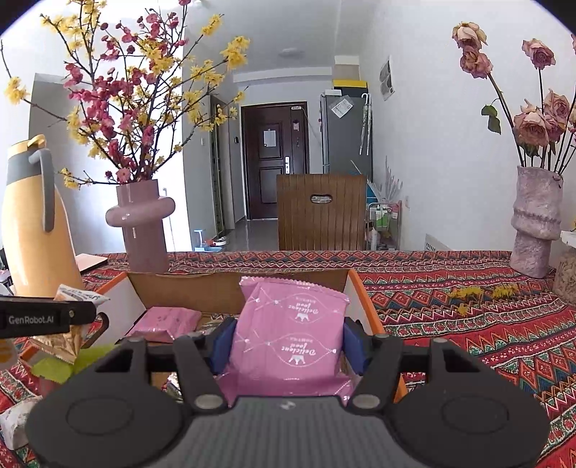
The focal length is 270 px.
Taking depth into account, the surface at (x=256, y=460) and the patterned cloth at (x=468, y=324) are 36.9 cm apart.
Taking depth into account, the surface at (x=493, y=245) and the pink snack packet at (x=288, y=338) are 99.3 cm apart.
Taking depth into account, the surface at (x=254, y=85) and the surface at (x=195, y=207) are 260.5 cm apart.
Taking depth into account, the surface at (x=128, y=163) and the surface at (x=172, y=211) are 13.2 cm apart.
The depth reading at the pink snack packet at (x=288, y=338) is 11.6 cm.
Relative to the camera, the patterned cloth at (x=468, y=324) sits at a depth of 30.1 cm.
